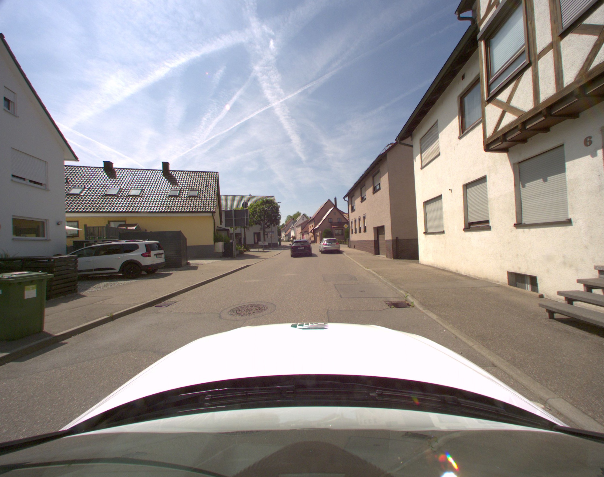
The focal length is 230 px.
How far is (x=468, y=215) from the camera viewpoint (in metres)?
7.11

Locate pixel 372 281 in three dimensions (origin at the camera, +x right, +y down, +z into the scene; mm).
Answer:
(2228, 1468, 7552)

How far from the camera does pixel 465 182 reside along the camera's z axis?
6972 millimetres

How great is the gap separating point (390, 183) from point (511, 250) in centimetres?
948

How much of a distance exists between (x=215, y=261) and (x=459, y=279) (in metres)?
14.3

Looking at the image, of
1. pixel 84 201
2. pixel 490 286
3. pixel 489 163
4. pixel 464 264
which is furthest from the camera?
pixel 84 201

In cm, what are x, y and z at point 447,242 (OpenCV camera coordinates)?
(515, 17, 824)

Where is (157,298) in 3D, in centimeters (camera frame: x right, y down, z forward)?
(-411, 167, 623)

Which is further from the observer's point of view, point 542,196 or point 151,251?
point 151,251

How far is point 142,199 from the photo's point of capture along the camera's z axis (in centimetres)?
1842

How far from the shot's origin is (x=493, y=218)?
587cm

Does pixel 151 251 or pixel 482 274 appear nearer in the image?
pixel 482 274

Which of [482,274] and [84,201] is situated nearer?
[482,274]

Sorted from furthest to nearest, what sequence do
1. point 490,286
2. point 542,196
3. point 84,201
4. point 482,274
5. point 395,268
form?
point 84,201, point 395,268, point 482,274, point 490,286, point 542,196

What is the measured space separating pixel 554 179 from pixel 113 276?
620 inches

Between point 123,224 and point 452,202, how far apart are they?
2077 cm

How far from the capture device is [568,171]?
399 cm

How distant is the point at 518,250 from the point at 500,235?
1.98ft

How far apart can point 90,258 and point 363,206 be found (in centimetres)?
1817

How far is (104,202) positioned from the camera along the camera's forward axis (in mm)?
17535

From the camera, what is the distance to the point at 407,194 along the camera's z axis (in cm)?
1411

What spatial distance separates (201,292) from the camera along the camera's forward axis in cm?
725

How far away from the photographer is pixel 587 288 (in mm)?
3590
